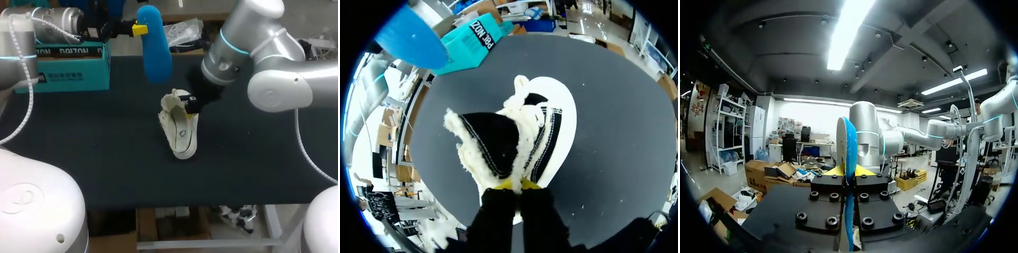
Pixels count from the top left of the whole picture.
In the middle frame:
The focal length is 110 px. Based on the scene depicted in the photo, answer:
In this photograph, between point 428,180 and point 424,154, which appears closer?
point 428,180

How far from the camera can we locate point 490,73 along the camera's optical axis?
290 millimetres

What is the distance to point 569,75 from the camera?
0.214m

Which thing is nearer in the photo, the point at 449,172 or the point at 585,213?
the point at 585,213

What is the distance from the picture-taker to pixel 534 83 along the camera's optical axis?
22.4 cm

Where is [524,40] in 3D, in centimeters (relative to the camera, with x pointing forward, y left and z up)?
(29.4, -3.0, 34.5)

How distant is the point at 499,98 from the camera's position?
0.256m

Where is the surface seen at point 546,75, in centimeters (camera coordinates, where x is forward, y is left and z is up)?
(23.1, -7.2, 14.2)

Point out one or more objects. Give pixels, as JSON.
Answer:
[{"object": "teal shoebox", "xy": [469, 42]}, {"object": "shoe", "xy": [514, 136]}]

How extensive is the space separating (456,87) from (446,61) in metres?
0.137

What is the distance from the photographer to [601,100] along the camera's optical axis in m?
0.179

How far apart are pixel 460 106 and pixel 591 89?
0.352 meters

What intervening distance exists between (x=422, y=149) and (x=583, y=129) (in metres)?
0.547

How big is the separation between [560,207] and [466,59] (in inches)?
18.96

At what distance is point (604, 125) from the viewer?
0.169 m

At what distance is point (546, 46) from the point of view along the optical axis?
0.258 metres

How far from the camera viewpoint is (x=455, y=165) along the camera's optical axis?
0.254 metres

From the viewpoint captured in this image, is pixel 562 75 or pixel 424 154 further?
pixel 424 154
